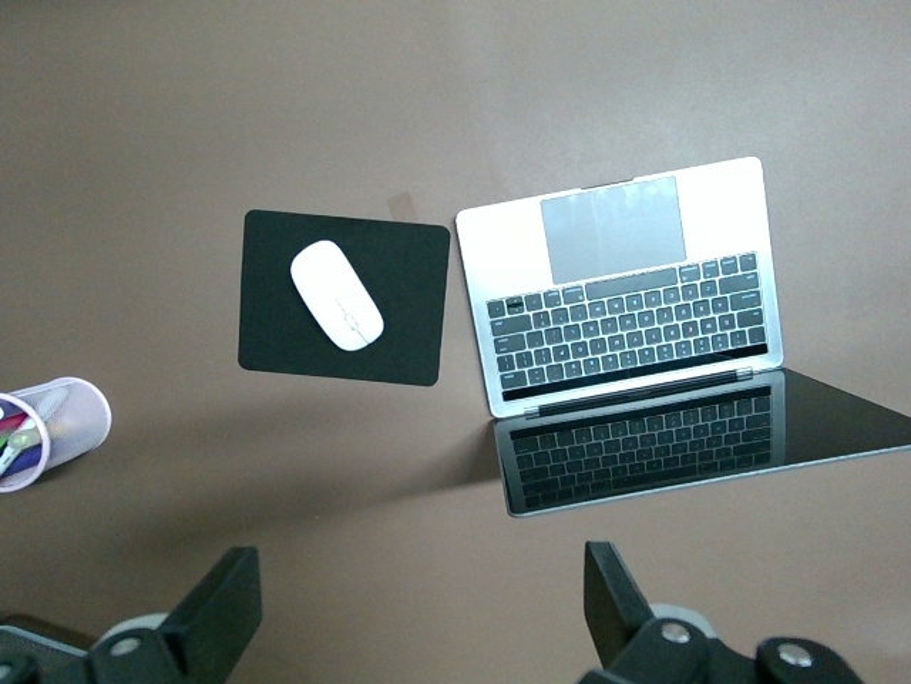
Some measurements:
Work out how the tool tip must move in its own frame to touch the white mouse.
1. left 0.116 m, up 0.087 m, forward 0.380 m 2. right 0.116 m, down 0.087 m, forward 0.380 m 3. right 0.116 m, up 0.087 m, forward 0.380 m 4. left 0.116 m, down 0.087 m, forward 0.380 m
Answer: 1
